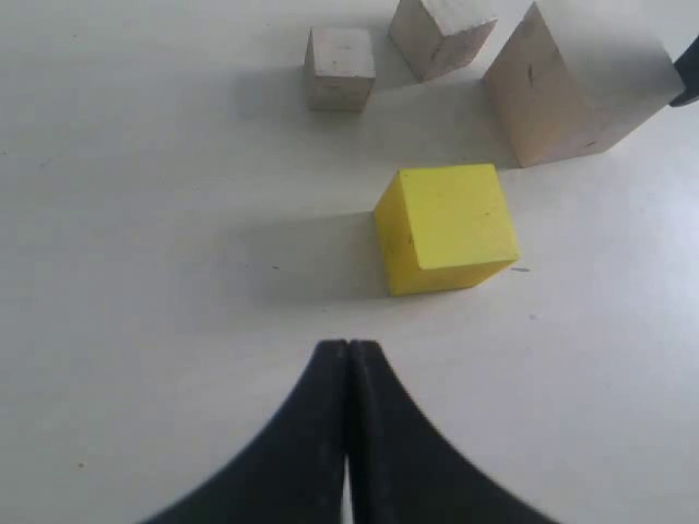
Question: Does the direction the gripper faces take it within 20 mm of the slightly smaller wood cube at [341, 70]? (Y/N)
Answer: N

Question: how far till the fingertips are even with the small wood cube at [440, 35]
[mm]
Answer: 283 mm

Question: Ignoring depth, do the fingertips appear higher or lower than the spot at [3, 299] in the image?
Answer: lower

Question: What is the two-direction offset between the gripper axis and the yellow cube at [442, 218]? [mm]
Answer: 51 mm to the right / 22 mm down

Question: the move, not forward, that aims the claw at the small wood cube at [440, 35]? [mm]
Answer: 60 mm to the right / 72 mm up

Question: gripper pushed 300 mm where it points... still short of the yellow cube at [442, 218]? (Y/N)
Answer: N

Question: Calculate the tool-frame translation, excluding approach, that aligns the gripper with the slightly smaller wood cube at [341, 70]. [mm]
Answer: 6 mm to the left / 51 mm up

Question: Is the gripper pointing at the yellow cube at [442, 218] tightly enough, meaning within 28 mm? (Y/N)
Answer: N

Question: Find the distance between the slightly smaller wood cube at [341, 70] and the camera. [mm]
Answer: 345 mm

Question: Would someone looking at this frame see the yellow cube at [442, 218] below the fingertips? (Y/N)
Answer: N

